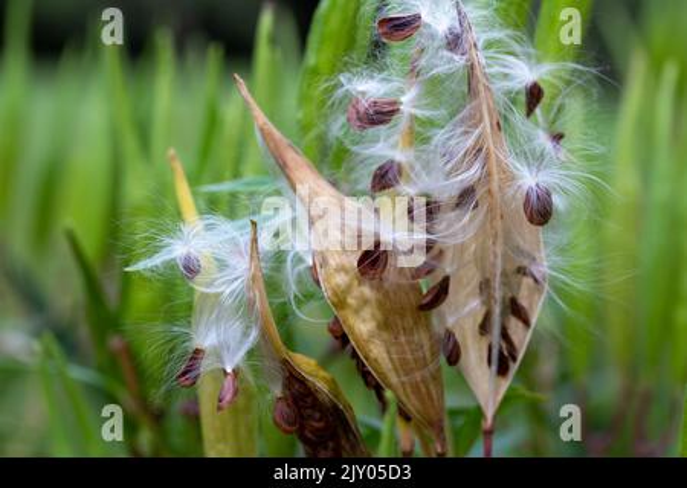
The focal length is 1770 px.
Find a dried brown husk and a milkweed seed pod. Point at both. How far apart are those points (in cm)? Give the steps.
Dried brown husk: at (492, 255), depth ≈ 32.1 cm
Milkweed seed pod: at (370, 299), depth ≈ 31.7 cm
Difference across the image ≈ 2.4 cm
Depth difference = 32.1 - 31.7 = 0.4 cm
Straight-line distance = √(difference across the image² + depth difference²) = √(2.4² + 0.4²) = 2.4 cm
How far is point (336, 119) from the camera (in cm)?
34.8
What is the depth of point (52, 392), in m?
0.409
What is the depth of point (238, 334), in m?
0.322
